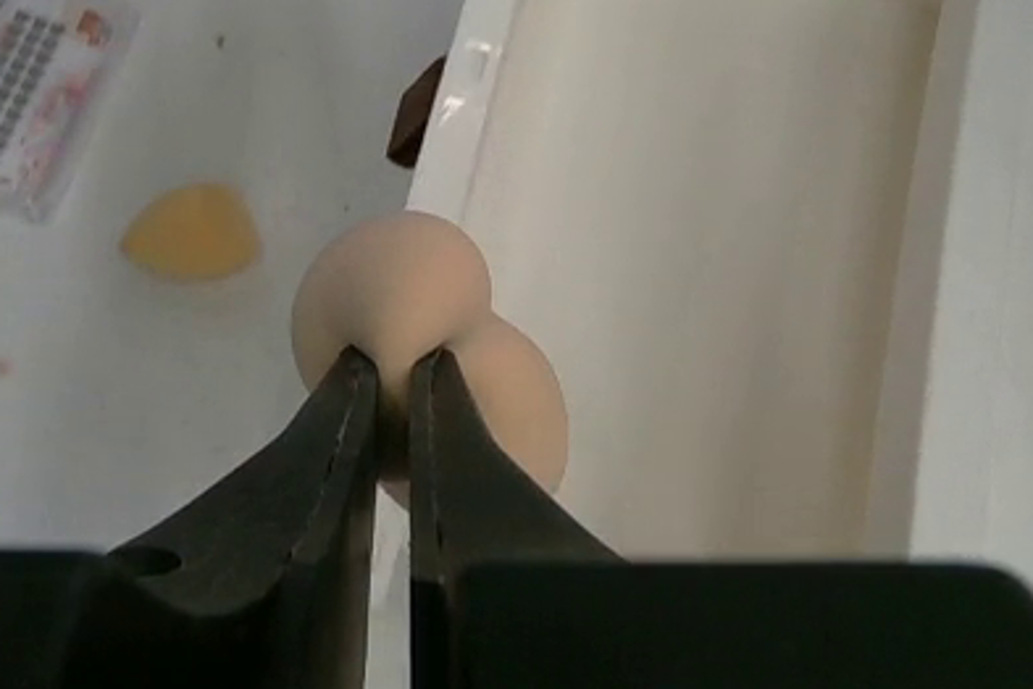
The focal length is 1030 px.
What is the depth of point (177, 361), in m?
0.45
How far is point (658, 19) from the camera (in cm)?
35.4
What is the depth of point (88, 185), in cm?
47.2
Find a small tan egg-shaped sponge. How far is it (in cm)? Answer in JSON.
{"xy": [195, 235], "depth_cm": 46.5}
